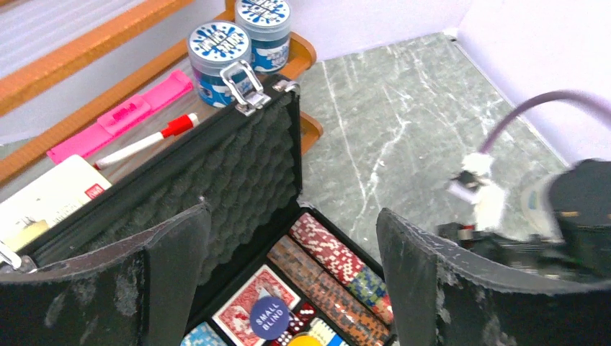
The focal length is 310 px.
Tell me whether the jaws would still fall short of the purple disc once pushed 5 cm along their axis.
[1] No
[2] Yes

1

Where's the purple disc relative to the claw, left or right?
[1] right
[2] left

2

